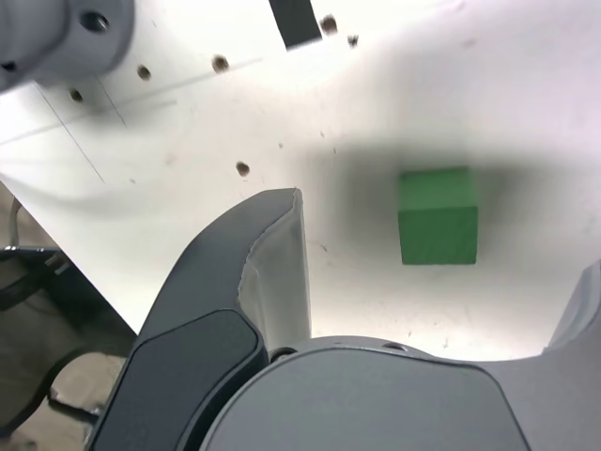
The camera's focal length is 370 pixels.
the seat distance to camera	Can't see any seat
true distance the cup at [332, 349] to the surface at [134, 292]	Cup not found
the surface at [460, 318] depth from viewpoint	28.6 centimetres
